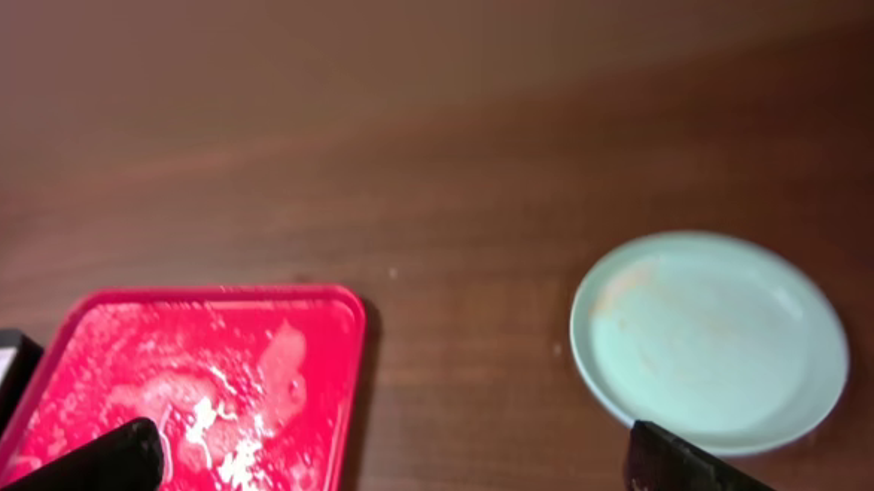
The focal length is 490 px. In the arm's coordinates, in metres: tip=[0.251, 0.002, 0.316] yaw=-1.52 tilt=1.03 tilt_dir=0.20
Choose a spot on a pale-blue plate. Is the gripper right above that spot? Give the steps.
Pale-blue plate: pixel (709, 341)
Spot straight below the gripper: below the picture
Error right in the picture: about 0.187 m
Error up in the picture: about 0.144 m
Picture right, in the arm's axes = (cos(yaw), sin(yaw)) = (cos(-1.52), sin(-1.52)) = (0.051, -0.999)
Picture up, in the arm's axes = (-sin(yaw), cos(yaw)) = (0.999, 0.051)
Move = error right * picture right + error up * picture up = 0.187 * (0.051, -0.999) + 0.144 * (0.999, 0.051) = (0.153, -0.179) m
Target = tip + move = (0.251, 0.002) + (0.153, -0.179) = (0.404, -0.177) m
Distance to move = sqrt(0.153^2 + (-0.179)^2) = 0.235 m
Lined up (within 0.02 m)? 0.235 >= 0.02, so no
